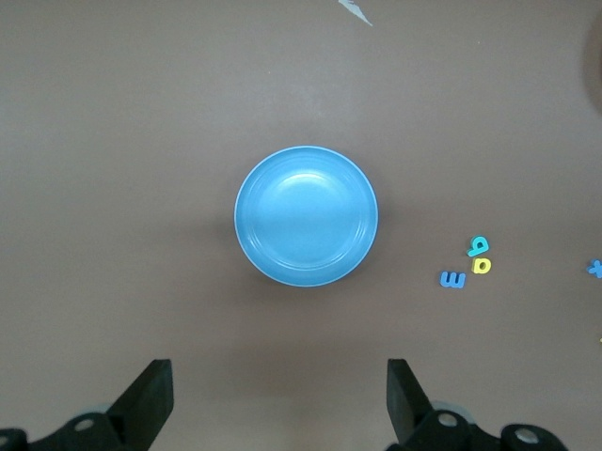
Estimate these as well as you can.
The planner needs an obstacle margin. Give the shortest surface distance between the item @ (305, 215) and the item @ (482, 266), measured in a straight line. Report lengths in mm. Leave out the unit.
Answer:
160
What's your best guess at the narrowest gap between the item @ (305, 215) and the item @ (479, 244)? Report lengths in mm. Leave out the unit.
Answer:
146
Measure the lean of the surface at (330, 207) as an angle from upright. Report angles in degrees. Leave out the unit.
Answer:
89
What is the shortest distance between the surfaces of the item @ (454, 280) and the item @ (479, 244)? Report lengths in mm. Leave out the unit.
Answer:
27
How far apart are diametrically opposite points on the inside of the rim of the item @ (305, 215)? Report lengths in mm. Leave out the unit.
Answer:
185
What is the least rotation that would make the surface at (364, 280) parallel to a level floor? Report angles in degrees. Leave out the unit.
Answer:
0
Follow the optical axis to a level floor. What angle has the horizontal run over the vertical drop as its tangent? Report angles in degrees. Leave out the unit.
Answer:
11
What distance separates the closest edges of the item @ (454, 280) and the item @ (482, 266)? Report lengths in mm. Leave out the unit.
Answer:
12
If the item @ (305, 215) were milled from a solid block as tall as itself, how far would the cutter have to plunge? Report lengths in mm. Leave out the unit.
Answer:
19
